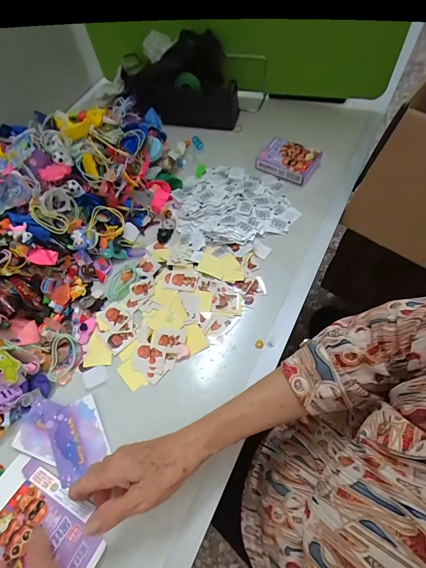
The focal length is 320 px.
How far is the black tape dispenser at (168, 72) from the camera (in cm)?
62.2
